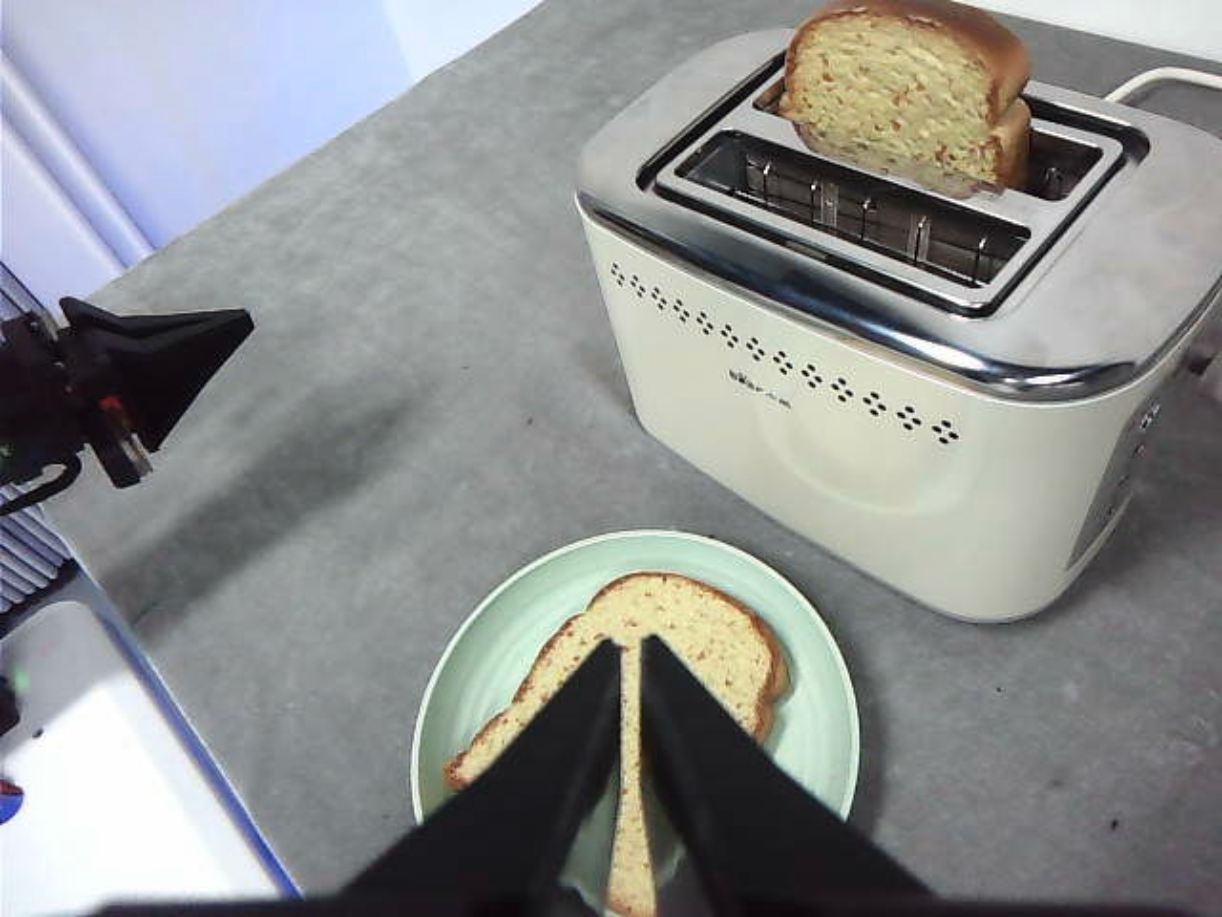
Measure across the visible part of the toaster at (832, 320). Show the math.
Real span ≈ 23.3 cm
Edges: (604, 297), (1181, 356)
Apparent span = √((1181 − 604)² + (356 − 297)²) = 580 px
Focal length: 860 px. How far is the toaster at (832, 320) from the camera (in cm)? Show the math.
Distance from the camera = focal length × real span ÷ apparent span = 860 × 23.3 ÷ 580 = 34.5 cm
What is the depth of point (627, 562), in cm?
45.1
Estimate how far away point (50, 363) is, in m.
0.40
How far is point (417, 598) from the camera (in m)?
0.48
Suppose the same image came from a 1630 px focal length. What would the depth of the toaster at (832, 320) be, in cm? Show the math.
Distance from the camera = focal length × real span ÷ apparent span = 1630 × 23.3 ÷ 580 = 65.5 cm
